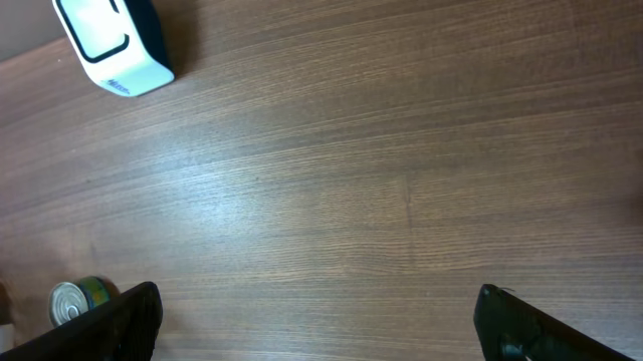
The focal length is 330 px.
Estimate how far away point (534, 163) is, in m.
0.31
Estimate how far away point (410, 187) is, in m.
0.34
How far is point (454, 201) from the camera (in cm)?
32.7
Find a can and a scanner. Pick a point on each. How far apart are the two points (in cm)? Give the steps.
Can: pixel (75, 302), depth ≈ 43.1 cm
Scanner: pixel (112, 45), depth ≈ 36.8 cm
Difference in the image plane ≈ 33.0 cm
Depth difference = 43.1 − 36.8 = 6.3 cm
Distance = √(difference in the image plane² + depth difference²) = √(33.0² + 6.3²) = 33.6 cm
